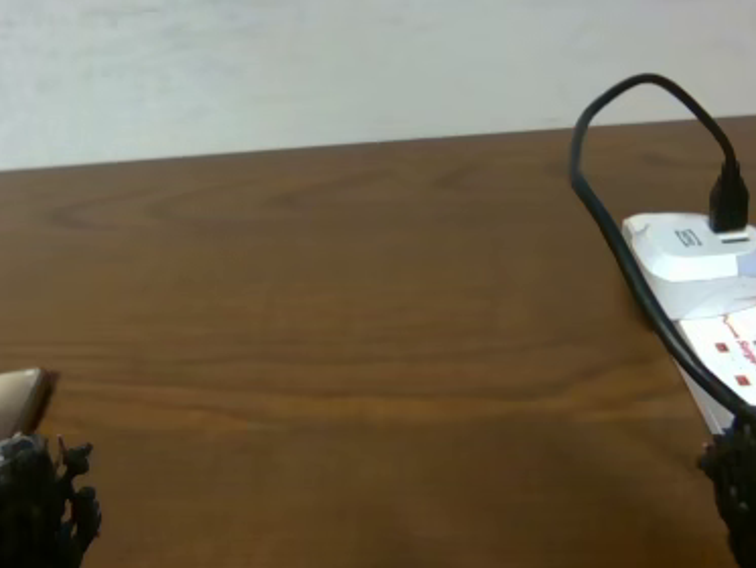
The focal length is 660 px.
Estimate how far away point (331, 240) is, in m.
0.470
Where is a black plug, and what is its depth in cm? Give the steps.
Pixel: (730, 197)
Edge pixels: (729, 163), (729, 232)
Apparent size = 232 - 163 = 69 px
Actual size ≈ 3.5 cm
Distance from the camera = focal length · actual size / apparent size = 660 · 3.5 / 69 = 33.5 cm
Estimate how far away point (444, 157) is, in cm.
57.1
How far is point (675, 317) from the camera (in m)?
0.326
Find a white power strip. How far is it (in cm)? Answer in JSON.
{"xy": [716, 274], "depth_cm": 31.0}
